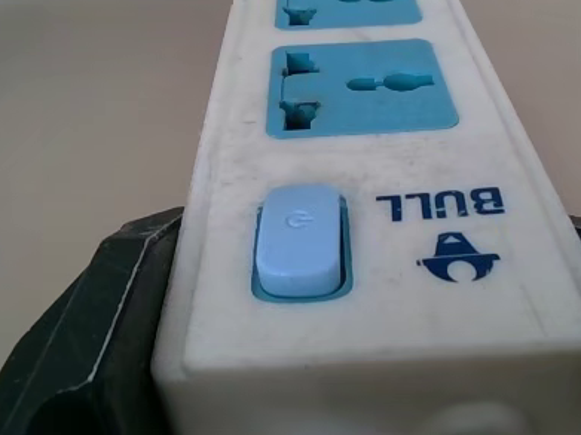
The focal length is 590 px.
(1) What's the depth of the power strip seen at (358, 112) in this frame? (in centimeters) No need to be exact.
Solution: 10 centimeters from the camera.
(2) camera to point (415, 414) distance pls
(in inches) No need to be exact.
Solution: Around 3 inches.
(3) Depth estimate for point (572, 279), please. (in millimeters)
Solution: It's 69 millimeters away.
